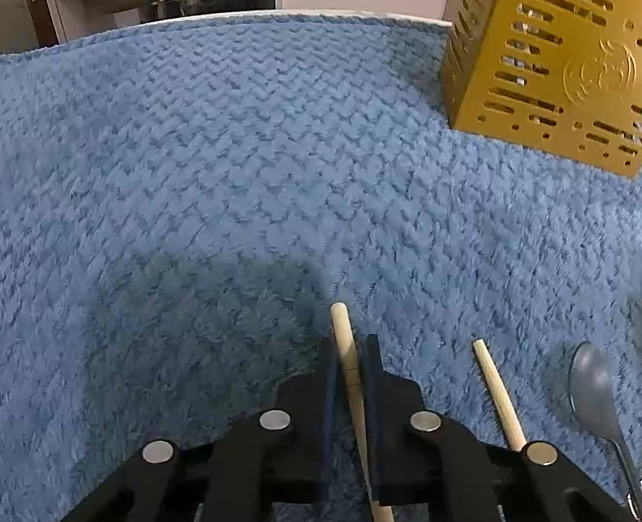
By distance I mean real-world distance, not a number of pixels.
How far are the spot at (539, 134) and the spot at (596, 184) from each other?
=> The spot at (539, 134) and the spot at (596, 184) are 0.052 m apart.
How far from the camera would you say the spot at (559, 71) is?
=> The distance from the camera to the spot at (559, 71) is 0.156 m.
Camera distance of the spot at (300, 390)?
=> The distance from the camera to the spot at (300, 390) is 0.090 m.
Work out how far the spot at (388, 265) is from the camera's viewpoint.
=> The spot at (388, 265) lies at roughly 0.152 m from the camera.
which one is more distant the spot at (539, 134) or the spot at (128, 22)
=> Of the spot at (539, 134) and the spot at (128, 22), the camera is farther from the spot at (128, 22).
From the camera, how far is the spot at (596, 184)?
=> The camera is separated from the spot at (596, 184) by 0.191 m.
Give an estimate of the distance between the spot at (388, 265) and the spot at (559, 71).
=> The distance of the spot at (388, 265) from the spot at (559, 71) is about 0.146 m.
